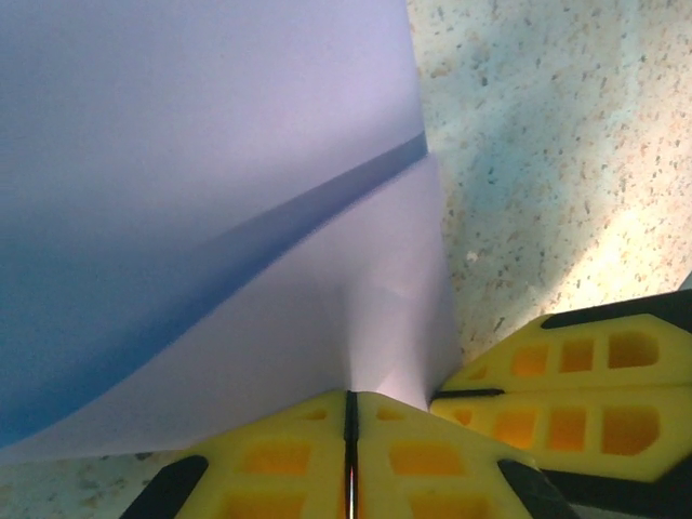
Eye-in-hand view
I'd like the distance from the camera to the spot at pixel (544, 144).
Options: 81 mm | 54 mm | 121 mm | 36 mm
-> 121 mm
how far between the spot at pixel (311, 257) and the spot at pixel (612, 78)
Options: 236 mm | 120 mm
-> 120 mm
Is the distance from the camera to the spot at pixel (416, 431) smaller than the distance from the camera to the spot at pixel (612, 78)?
Options: Yes | No
-> Yes
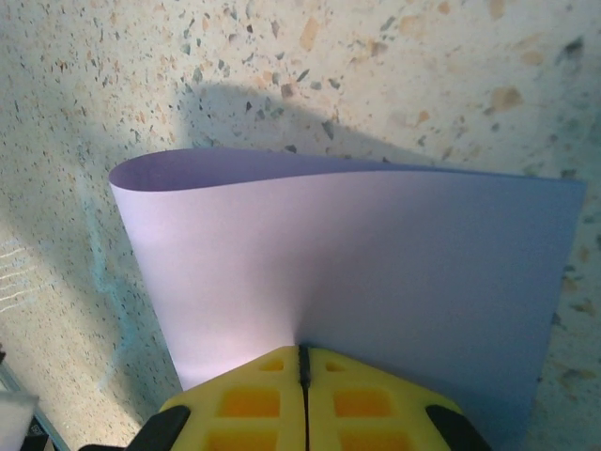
I'd like the distance from the camera to the spot at pixel (73, 194).
Options: 161 mm | 266 mm
-> 161 mm
how far between the spot at pixel (66, 155) and the spot at pixel (52, 91)
Options: 25 mm | 38 mm
-> 25 mm
Is the distance from the camera to the spot at pixel (220, 397) smaller than the distance from the camera to the spot at pixel (194, 48)?
Options: No | Yes
-> Yes
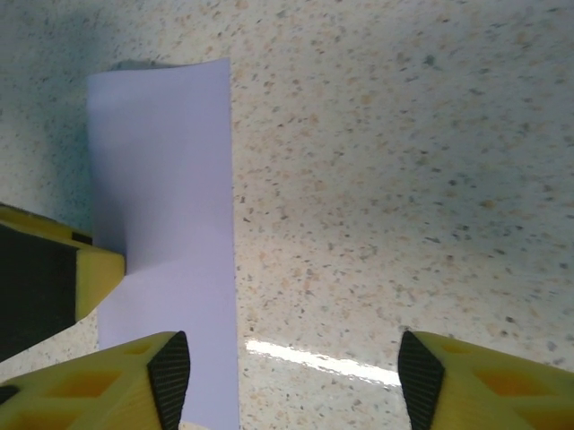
I'd like the distance from the camera to the spot at pixel (505, 55).
Options: 178 mm | 122 mm
-> 122 mm
how far between the spot at pixel (505, 55) and the spot at pixel (193, 326)
Options: 452 mm | 188 mm | 291 mm | 121 mm
-> 188 mm
Is the distance from the camera to the spot at pixel (111, 35) smaller than the distance from the camera to the spot at pixel (506, 243)?
Options: Yes | No
-> No
